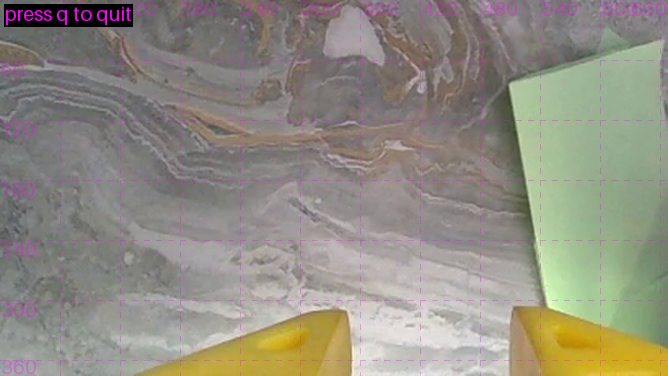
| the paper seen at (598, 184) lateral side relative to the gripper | Right. |
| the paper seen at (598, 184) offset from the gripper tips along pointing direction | 5.8 inches. |
